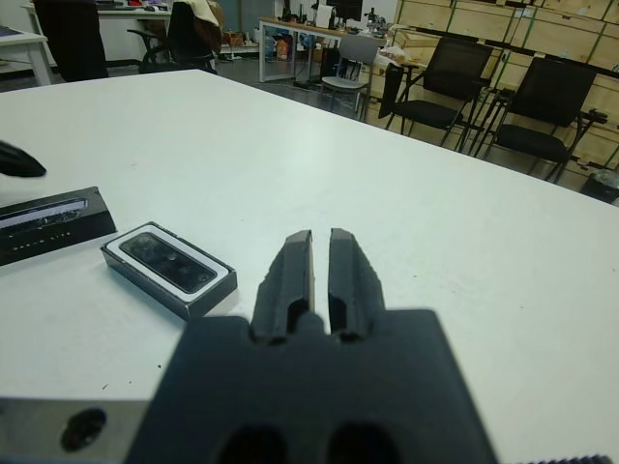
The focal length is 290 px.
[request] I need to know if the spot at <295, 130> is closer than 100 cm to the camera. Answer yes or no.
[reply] Yes.
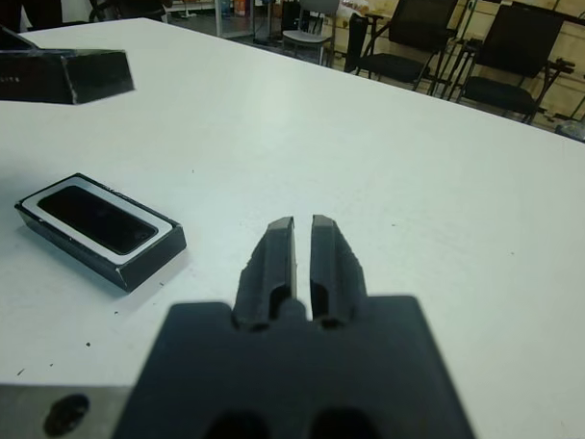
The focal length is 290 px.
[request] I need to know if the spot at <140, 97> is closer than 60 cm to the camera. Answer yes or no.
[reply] Yes.
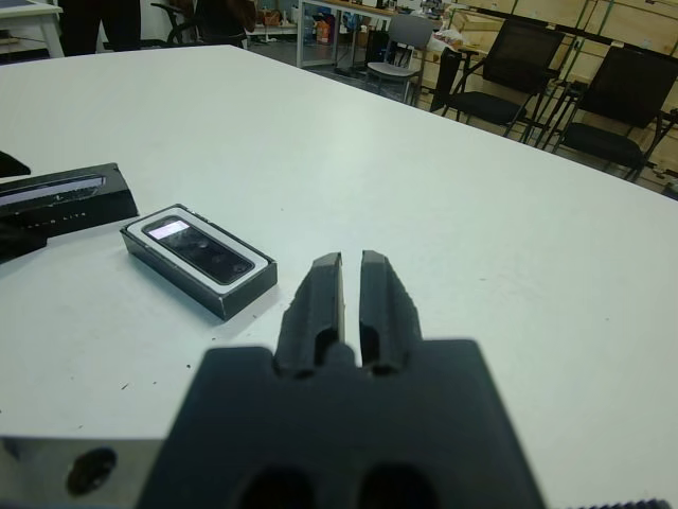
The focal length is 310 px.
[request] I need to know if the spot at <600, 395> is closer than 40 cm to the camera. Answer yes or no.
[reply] Yes.
